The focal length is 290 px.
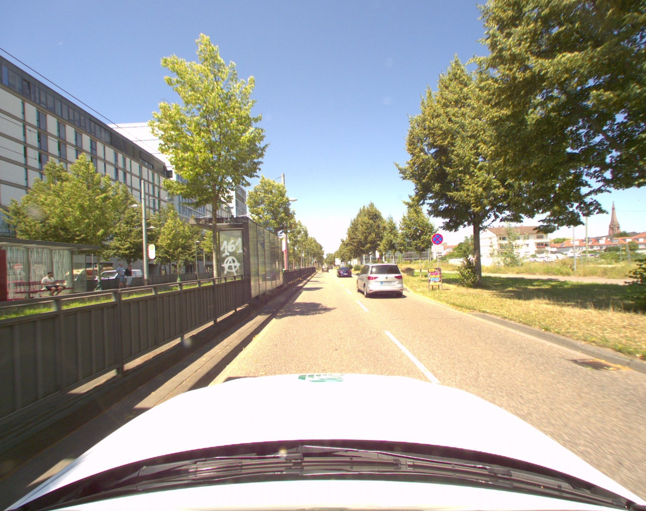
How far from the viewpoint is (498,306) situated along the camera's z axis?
30.0 feet

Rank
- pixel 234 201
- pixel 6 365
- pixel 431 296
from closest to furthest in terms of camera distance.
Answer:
pixel 6 365, pixel 234 201, pixel 431 296

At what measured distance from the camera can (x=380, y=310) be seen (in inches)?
395

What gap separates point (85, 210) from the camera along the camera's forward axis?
17.3 m

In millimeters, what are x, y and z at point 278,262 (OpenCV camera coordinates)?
(-2324, 375, 14559)

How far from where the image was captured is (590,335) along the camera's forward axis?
521 cm

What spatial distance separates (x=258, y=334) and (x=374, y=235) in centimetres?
4232

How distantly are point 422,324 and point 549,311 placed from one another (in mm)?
3951

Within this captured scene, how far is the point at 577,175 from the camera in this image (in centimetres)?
1008

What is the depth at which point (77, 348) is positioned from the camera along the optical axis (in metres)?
2.64

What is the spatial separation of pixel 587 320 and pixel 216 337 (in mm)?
8454

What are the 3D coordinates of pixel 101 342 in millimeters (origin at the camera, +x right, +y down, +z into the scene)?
(-2317, 890, 2915)

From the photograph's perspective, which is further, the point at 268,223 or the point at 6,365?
the point at 268,223

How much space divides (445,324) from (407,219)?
2223 cm

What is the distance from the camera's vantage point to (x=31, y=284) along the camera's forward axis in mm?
13984

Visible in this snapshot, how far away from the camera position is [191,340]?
4.71m

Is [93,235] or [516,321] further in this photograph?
[93,235]

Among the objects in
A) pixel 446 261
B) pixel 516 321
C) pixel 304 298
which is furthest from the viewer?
pixel 446 261

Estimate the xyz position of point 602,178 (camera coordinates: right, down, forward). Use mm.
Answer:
(9874, -2670, 10472)

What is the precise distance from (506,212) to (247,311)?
1340 cm

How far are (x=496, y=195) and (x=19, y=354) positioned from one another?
17637mm

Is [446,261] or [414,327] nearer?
[414,327]

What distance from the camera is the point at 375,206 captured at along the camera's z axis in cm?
4843
